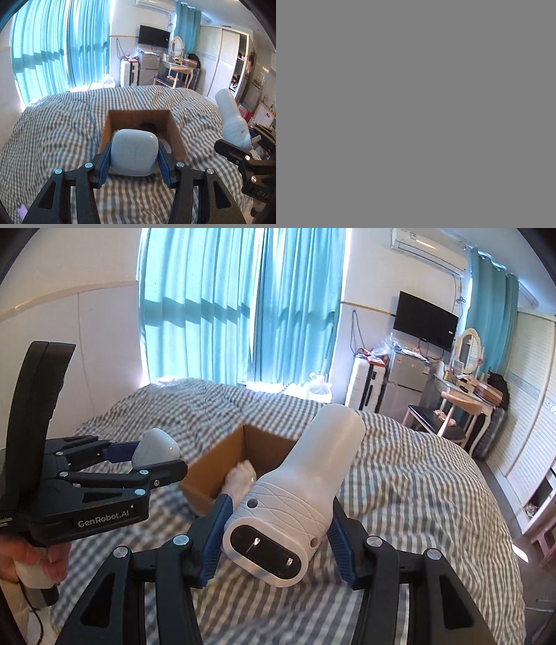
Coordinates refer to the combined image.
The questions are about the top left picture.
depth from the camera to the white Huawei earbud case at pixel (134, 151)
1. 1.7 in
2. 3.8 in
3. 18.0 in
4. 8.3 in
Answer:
2
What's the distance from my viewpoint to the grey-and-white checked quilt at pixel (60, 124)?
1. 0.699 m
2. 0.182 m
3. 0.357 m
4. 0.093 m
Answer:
3
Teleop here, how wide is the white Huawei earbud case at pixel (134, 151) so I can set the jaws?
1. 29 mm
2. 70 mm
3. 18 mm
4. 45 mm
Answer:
4
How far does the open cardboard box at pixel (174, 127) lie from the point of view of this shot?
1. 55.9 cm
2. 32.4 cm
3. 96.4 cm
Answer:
2
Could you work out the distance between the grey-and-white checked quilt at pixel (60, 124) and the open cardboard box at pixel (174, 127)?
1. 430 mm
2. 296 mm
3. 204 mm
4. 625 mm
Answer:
1
